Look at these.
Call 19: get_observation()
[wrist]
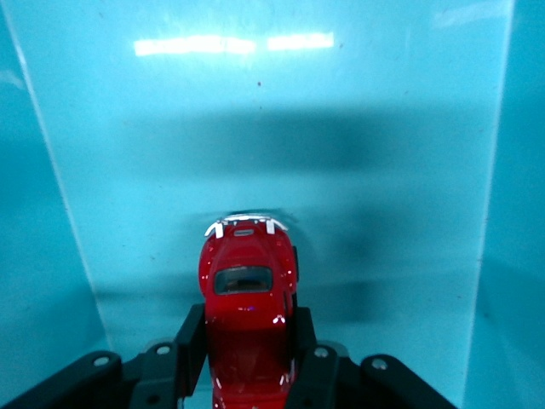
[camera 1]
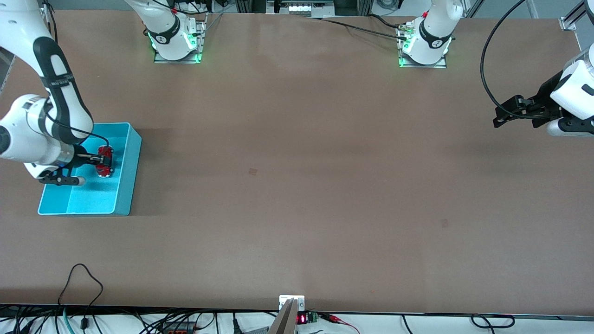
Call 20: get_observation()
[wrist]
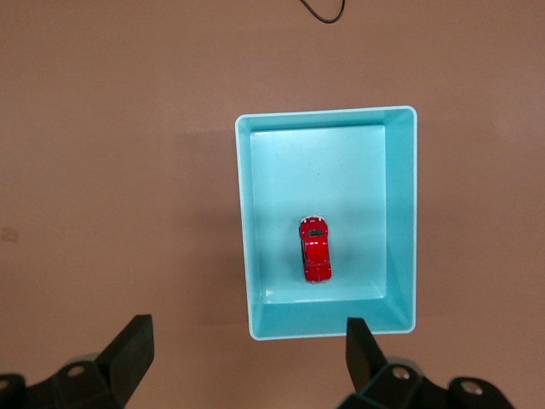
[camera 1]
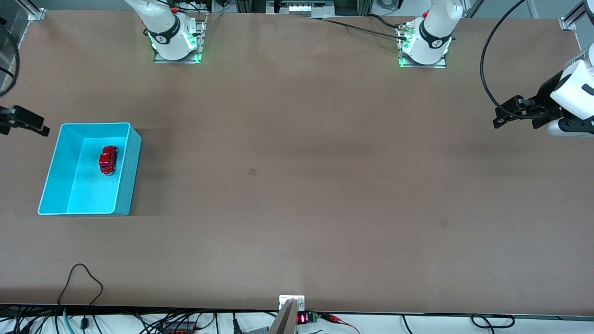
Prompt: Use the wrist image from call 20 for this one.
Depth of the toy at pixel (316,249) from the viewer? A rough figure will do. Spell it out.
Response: fifty-two centimetres

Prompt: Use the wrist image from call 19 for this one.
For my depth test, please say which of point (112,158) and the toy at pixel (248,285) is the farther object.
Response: point (112,158)

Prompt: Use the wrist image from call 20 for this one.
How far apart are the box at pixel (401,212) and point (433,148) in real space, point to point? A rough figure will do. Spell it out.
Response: thirteen centimetres

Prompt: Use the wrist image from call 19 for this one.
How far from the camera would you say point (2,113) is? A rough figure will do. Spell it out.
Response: fourteen centimetres

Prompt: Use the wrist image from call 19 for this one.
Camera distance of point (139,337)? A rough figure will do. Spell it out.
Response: twenty centimetres

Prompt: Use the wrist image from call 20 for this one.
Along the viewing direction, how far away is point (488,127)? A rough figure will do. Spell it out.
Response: fifty-three centimetres

